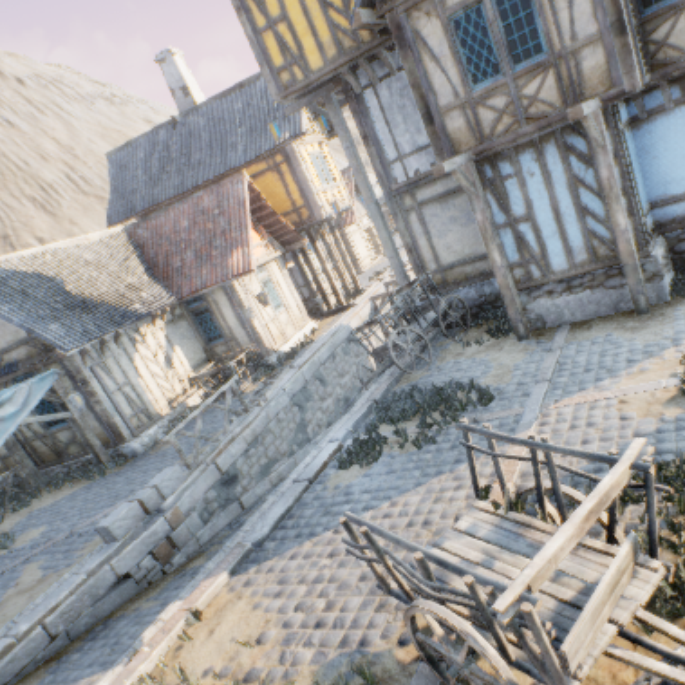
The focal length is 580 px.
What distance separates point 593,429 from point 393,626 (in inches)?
159

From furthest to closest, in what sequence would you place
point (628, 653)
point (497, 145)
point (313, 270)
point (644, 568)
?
point (313, 270) → point (497, 145) → point (644, 568) → point (628, 653)

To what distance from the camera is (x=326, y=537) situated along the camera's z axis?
328 inches

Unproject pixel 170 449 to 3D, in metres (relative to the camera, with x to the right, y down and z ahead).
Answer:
(-4.65, 3.06, 16.71)

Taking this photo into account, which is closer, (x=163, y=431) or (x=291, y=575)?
(x=291, y=575)

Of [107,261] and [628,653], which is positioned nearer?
[628,653]

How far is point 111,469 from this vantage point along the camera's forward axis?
1719 cm

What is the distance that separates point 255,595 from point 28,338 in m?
13.0

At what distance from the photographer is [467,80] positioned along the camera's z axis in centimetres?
1153

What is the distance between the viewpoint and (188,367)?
21134 millimetres

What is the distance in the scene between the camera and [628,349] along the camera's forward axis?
9786mm

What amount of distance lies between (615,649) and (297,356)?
1799 centimetres

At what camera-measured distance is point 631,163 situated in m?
11.0

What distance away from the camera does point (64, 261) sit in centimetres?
2021

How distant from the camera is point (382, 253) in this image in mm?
41257

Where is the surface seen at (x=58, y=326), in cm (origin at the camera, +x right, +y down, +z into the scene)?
(-760, -31, 1728)

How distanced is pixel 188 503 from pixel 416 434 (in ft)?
18.0

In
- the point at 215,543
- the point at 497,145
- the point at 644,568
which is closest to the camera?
the point at 644,568

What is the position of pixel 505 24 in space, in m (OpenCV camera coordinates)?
(3.02, -5.70, 10.79)

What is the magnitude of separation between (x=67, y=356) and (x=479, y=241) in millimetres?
11734

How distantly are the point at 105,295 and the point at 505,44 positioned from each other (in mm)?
14207

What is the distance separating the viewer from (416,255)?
16.3 metres

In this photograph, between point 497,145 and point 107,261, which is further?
point 107,261
